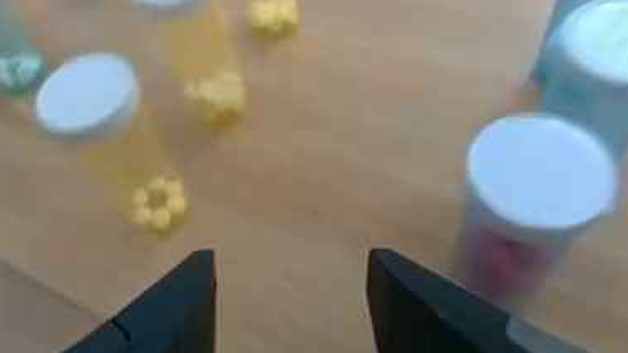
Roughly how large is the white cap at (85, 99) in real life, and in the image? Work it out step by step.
Actual size ≈ 2.6 cm
Edge pixels: (38, 115), (136, 82)
Size in pixels = √((136 - 38)² + (115 - 82)²) = 103 px
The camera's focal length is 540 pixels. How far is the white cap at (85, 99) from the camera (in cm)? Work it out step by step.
Depth = focal length × actual size / size in pixels = 540 × 2.6 / 103 = 13.6 cm
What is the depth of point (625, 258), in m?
0.151
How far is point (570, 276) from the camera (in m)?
0.151
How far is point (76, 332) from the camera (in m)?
0.332
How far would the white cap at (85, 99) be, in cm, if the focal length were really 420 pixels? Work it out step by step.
Depth = focal length × actual size / size in pixels = 420 × 2.6 / 103 = 10.6 cm
